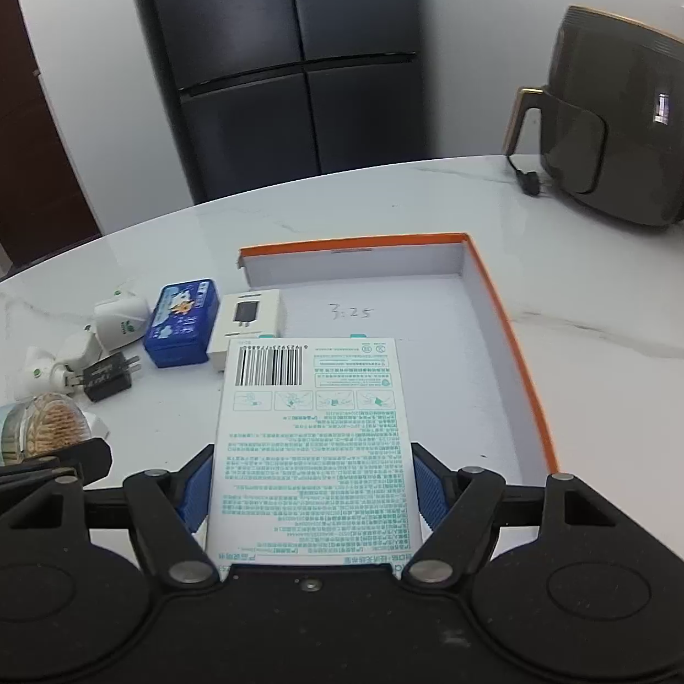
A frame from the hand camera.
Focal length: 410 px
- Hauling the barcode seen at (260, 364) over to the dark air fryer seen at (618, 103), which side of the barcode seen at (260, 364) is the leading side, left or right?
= right
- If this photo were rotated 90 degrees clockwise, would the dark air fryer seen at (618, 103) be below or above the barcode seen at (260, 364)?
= below
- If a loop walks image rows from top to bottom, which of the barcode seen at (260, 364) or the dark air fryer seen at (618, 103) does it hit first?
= the dark air fryer
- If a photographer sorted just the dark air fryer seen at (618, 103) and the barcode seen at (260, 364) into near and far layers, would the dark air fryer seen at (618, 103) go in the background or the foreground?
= the background
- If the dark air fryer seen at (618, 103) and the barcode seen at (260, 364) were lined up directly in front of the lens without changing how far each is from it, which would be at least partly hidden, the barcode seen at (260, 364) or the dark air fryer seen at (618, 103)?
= the dark air fryer
